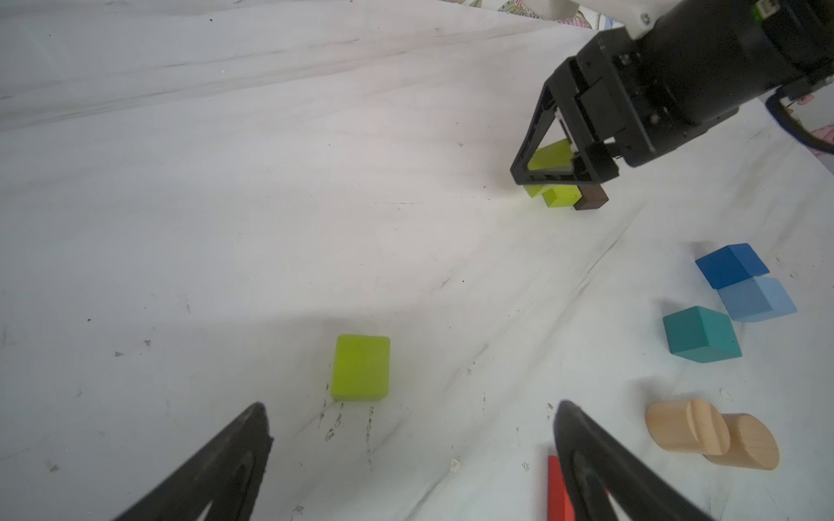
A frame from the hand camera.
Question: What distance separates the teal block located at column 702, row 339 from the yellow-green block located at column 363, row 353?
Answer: about 9.9 in

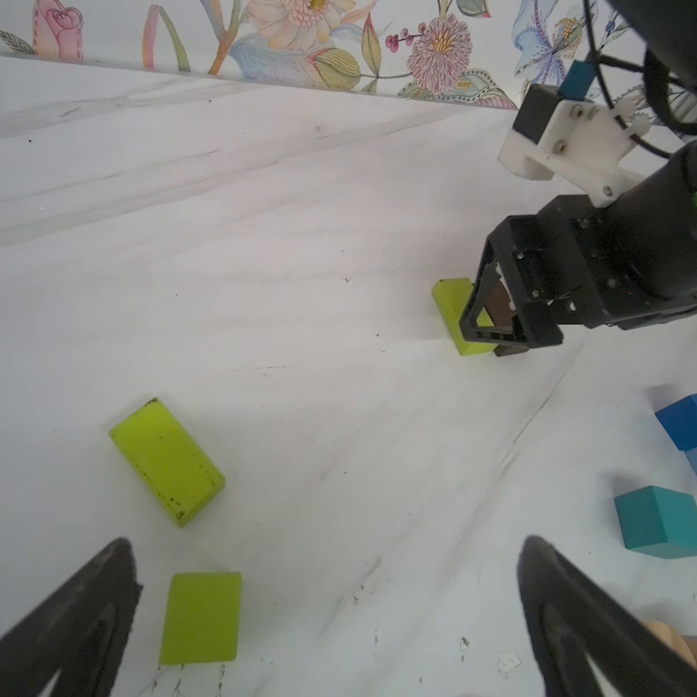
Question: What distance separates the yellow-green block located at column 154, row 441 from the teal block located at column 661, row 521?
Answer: about 11.5 in

